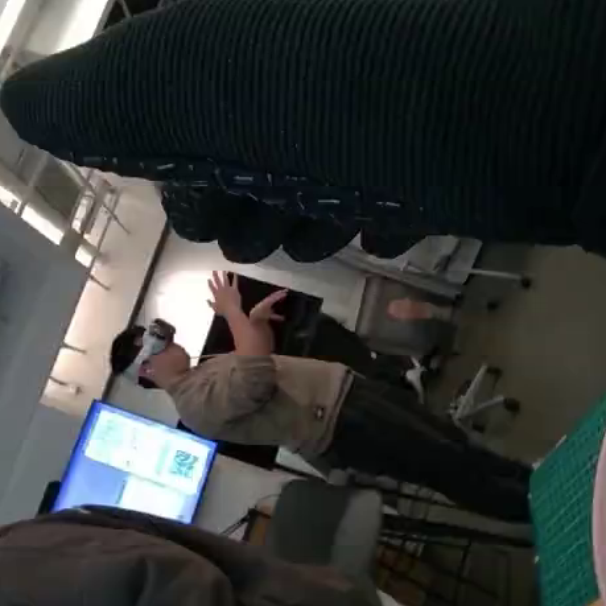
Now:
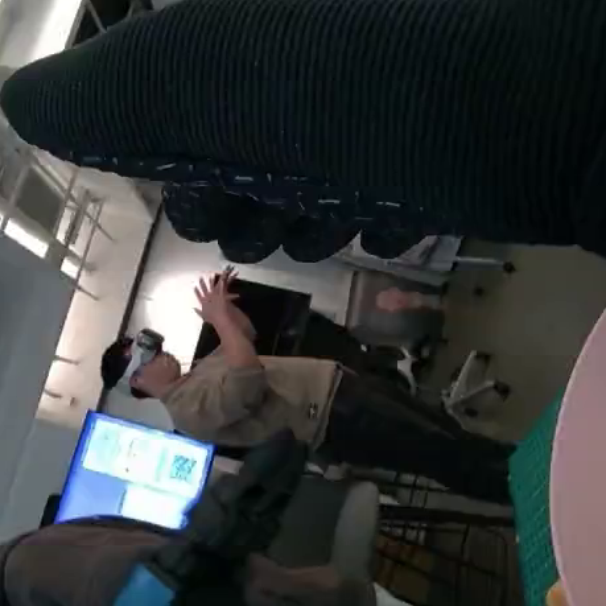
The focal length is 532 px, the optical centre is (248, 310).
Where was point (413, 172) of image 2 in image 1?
on the gripper
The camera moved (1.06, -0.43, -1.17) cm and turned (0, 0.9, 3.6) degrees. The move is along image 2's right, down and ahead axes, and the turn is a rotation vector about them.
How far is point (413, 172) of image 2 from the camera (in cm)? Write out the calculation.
Match in image 1: it moves with the camera, so can't triangulate
Depth by eye ~ 6.4 cm
